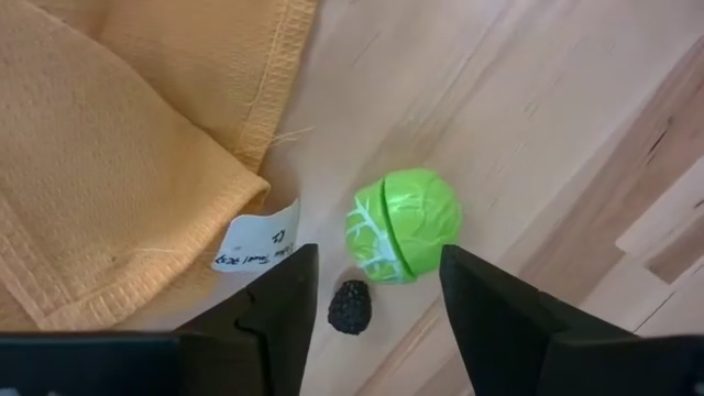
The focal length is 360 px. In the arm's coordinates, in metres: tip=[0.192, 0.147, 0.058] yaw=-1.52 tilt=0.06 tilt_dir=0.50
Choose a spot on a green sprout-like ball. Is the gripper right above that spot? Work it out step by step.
Green sprout-like ball: pixel (404, 224)
Where the gripper would land: (383, 223)
Error right in the picture ~ 0.008 m
Error up in the picture ~ 0.001 m
Picture right, in the arm's axes = (cos(yaw), sin(yaw)) = (cos(-1.52), sin(-1.52)) = (0.051, -0.999)
Picture up, in the arm's axes = (-sin(yaw), cos(yaw)) = (0.999, 0.051)
Move = error right * picture right + error up * picture up = 0.008 * (0.051, -0.999) + 0.001 * (0.999, 0.051) = (0.001, -0.008) m
Goal = tip + move = (0.192, 0.147) + (0.001, -0.008) = (0.193, 0.139) m
Distance to move = sqrt(0.001**2 + (-0.008)**2) = 0.008 m
Lined up (within 0.02 m)? 0.008 < 0.02, so yes
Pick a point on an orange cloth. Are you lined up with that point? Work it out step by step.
Orange cloth: pixel (121, 143)
Where the gripper would land: (383, 223)
Error right in the picture ~ -0.095 m
Error up in the picture ~ 0.034 m
Picture right, in the arm's axes = (cos(yaw), sin(yaw)) = (cos(-1.52), sin(-1.52)) = (0.051, -0.999)
Picture up, in the arm's axes = (-sin(yaw), cos(yaw)) = (0.999, 0.051)
Move = error right * picture right + error up * picture up = -0.095 * (0.051, -0.999) + 0.034 * (0.999, 0.051) = (0.029, 0.097) m
Goal = tip + move = (0.192, 0.147) + (0.029, 0.097) = (0.221, 0.244) m
Distance to move = sqrt(0.029**2 + 0.097**2) = 0.101 m
Lined up (within 0.02 m)? 0.101 >= 0.02, so no
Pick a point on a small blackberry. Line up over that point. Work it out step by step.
Small blackberry: pixel (351, 306)
Where the gripper would land: (383, 223)
Error right in the picture ~ -0.014 m
Error up in the picture ~ -0.054 m
Picture right, in the arm's axes = (cos(yaw), sin(yaw)) = (cos(-1.52), sin(-1.52)) = (0.051, -0.999)
Picture up, in the arm's axes = (-sin(yaw), cos(yaw)) = (0.999, 0.051)
Move = error right * picture right + error up * picture up = -0.014 * (0.051, -0.999) + (-0.054) * (0.999, 0.051) = (-0.055, 0.011) m
Goal = tip + move = (0.192, 0.147) + (-0.055, 0.011) = (0.137, 0.158) m
Distance to move = sqrt((-0.055)**2 + 0.011**2) = 0.056 m
Lined up before moving (within 0.02 m)? 0.056 >= 0.02, so no
